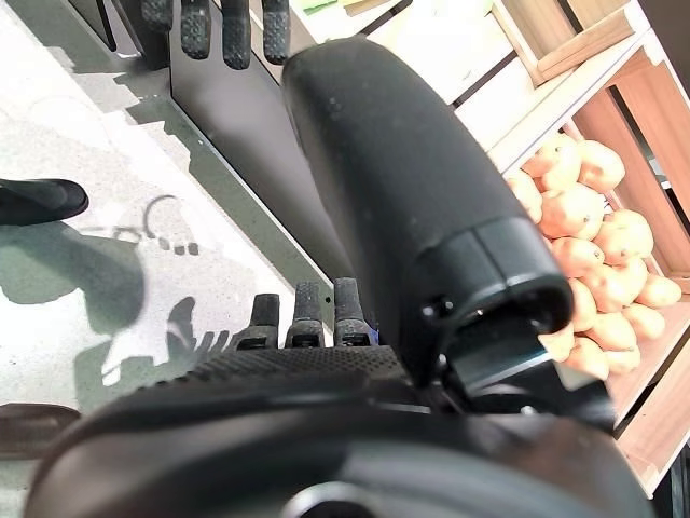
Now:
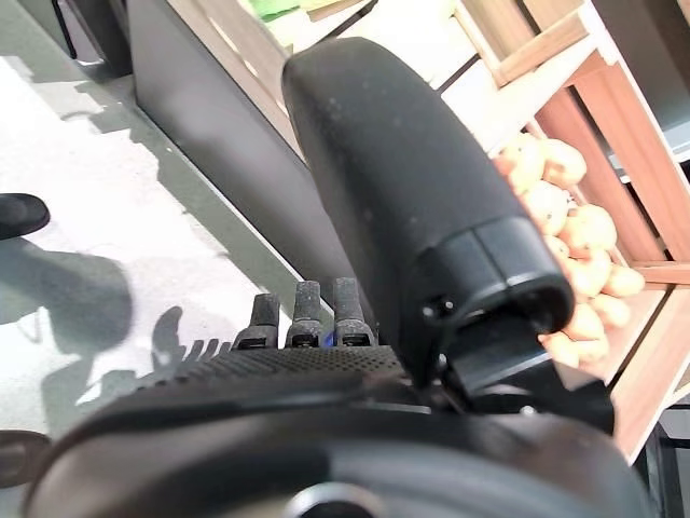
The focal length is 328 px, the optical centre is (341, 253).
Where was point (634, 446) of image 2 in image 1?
[664, 463]
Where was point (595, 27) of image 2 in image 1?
[641, 26]
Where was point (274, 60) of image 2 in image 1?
hidden
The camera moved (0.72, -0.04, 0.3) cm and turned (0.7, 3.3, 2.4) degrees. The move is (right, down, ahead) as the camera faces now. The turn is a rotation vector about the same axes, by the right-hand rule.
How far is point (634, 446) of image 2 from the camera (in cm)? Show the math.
Same point in image 1: (664, 463)
Lens distortion: small
Corrected for the turn = (664, 463) rotated by (-0.7, -3.3, -2.4) degrees = (639, 445)
Parallax in x = 639 - 634 = 5 px, too small to triangulate
Depth ~ 28.2 cm
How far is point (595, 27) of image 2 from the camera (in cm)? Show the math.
Same point in image 1: (641, 26)
Lens distortion: small
Corrected for the turn = (641, 26) rotated by (-0.7, -3.3, -2.4) degrees = (597, 31)
Parallax in y = 31 - 27 = 4 px, too small to triangulate
Depth ~ 31.9 cm
